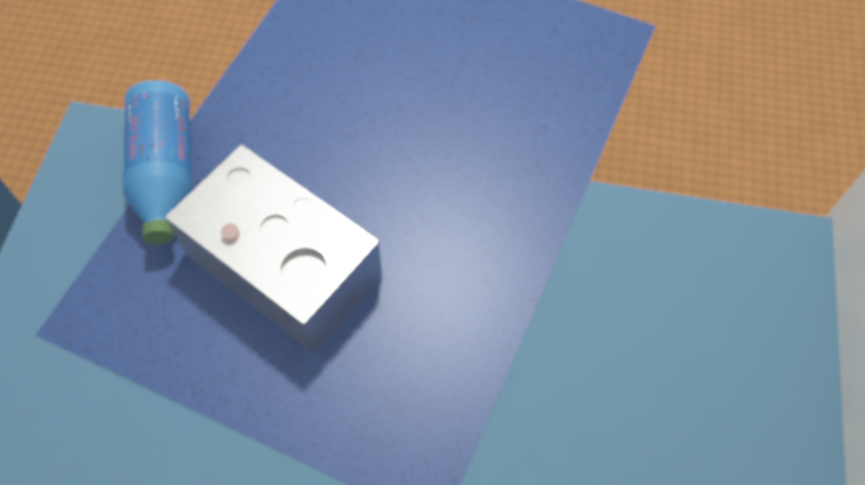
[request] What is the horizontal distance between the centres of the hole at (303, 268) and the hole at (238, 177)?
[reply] 0.12 m.
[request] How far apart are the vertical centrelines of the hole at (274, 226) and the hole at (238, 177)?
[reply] 0.07 m.
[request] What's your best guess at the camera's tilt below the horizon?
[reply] 63°.
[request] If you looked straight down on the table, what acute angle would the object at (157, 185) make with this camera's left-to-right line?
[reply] 81°.
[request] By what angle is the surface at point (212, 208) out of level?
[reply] 0°.
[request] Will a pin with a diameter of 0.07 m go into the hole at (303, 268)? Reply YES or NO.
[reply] NO.
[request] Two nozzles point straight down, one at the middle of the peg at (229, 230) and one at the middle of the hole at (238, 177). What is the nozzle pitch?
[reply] 0.06 m.
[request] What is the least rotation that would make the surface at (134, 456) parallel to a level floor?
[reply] 0°.
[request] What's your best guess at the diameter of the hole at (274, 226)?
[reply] 0.03 m.
